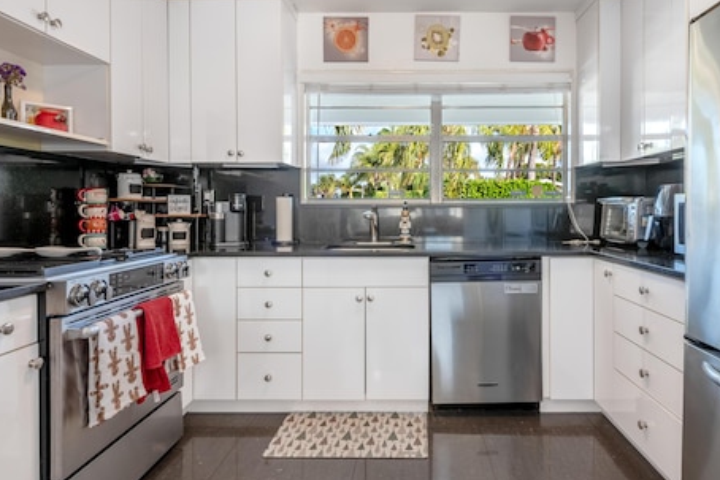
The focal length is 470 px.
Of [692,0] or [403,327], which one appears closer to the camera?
[692,0]

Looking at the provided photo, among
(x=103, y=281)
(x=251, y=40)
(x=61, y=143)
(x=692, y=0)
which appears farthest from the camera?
(x=251, y=40)

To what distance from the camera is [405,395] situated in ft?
8.78

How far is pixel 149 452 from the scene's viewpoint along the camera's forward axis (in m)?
2.23

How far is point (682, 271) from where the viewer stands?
5.40ft

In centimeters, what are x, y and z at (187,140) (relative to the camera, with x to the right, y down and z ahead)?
(-103, -61, 293)

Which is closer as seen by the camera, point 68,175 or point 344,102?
point 68,175

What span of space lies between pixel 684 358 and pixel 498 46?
2.33 meters

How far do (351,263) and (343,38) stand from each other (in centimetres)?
161

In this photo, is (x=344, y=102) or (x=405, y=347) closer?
(x=405, y=347)

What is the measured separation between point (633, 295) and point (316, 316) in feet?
5.41

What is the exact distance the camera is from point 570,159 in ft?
10.3

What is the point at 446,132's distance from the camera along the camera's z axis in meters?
3.29

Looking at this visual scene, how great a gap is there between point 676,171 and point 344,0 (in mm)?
2297

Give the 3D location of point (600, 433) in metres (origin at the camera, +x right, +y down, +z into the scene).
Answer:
(1.27, 1.02, 2.39)

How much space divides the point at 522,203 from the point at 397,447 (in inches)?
70.9

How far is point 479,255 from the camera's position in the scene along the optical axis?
257 centimetres

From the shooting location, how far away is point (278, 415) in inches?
109

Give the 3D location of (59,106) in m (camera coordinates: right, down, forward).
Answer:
(-1.36, -0.61, 2.26)

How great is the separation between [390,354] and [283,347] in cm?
61

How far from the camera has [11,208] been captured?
2290 millimetres

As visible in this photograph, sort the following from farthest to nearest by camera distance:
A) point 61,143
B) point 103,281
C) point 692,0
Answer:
point 61,143 > point 103,281 > point 692,0

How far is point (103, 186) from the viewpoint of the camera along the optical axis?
2.86m
